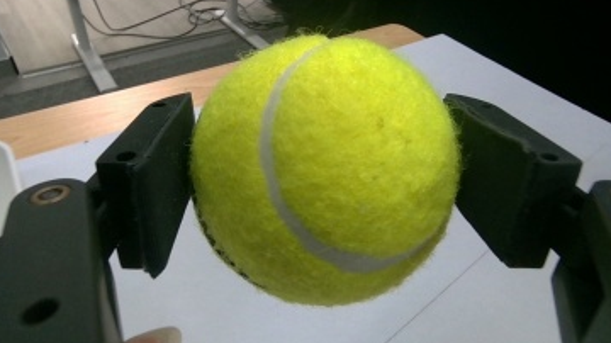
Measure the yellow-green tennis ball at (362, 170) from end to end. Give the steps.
Physical span ≈ 5.4 cm
Opposite edges: (192, 170), (459, 170)
Span in the image = 459 - 192 = 267 px
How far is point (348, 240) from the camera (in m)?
0.06
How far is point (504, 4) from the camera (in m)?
1.15
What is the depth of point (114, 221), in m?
0.08
